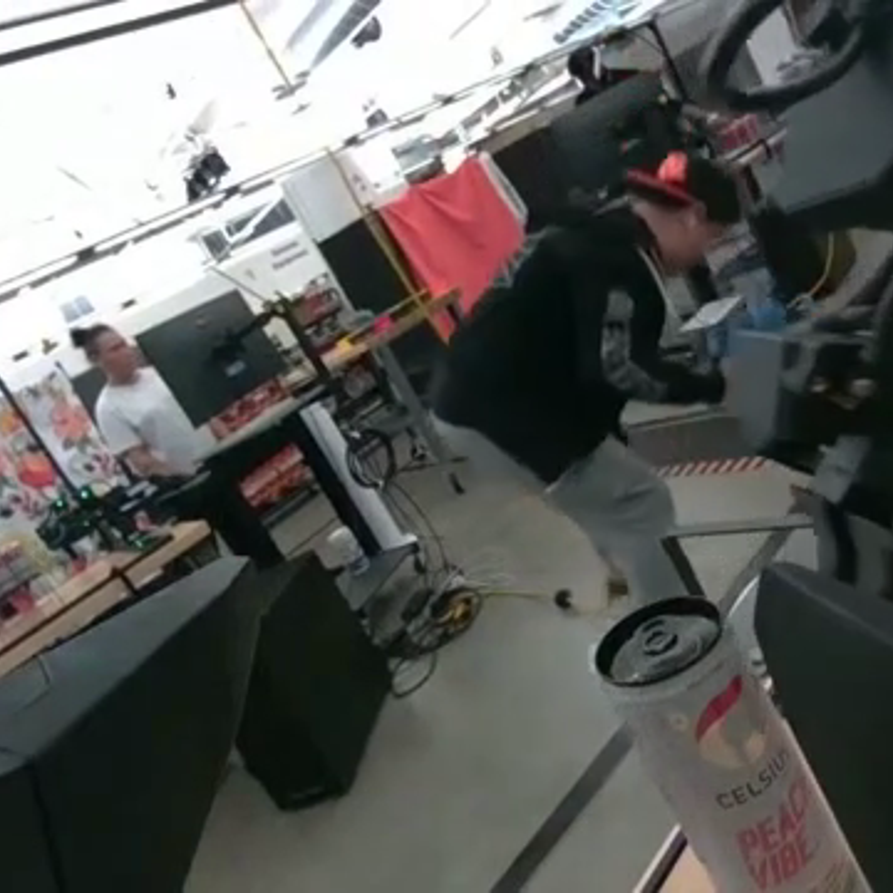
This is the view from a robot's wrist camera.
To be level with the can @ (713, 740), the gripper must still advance 17.1 centimetres.
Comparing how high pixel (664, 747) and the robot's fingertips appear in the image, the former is lower.
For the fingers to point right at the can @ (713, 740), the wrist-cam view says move down.
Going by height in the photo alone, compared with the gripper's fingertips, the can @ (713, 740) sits lower.
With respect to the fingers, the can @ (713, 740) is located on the right.
